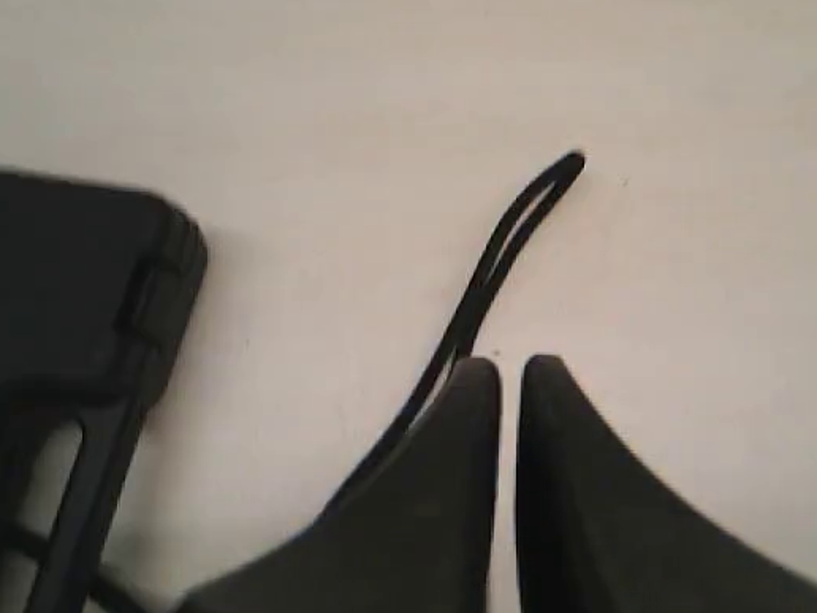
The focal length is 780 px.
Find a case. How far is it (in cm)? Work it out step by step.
Pixel: (73, 309)
Endpoints: (95, 184), (95, 572)
Apparent span = 572 - 184 = 388 px
Real span ≈ 13.5 cm
Depth = focal length × real span / apparent span = 780 × 13.5 / 388 = 27.1 cm
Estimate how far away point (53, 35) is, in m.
0.382
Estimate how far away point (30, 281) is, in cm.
27.1
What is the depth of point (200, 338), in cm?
33.3
